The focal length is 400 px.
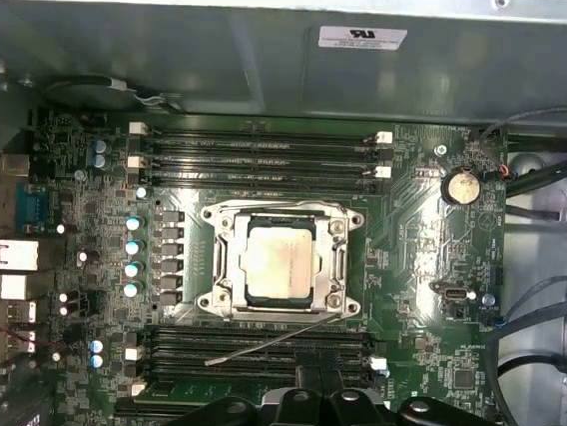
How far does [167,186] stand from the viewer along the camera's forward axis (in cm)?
25.5

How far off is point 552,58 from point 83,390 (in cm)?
31.1

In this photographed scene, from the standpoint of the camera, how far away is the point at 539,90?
0.184 metres

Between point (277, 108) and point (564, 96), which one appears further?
point (277, 108)

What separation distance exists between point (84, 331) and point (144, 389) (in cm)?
5.7

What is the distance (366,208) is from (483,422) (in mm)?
166

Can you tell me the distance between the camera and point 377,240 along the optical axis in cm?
25.4

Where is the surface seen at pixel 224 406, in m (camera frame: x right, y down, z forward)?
(-0.016, 0.052, 0.106)

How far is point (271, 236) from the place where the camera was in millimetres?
247

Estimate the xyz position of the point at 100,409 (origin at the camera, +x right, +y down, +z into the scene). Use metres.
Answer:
(-0.120, 0.128, 0.257)

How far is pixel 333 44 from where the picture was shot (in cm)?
14.9

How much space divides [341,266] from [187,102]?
0.459 ft

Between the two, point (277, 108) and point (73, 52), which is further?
point (277, 108)

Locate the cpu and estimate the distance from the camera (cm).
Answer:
(279, 264), 24.7 cm

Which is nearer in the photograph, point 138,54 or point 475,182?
point 138,54

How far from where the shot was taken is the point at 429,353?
0.253 metres

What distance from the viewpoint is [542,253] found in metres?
0.266

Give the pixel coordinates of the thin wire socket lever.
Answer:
(271, 342)

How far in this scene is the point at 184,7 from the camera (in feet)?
0.349
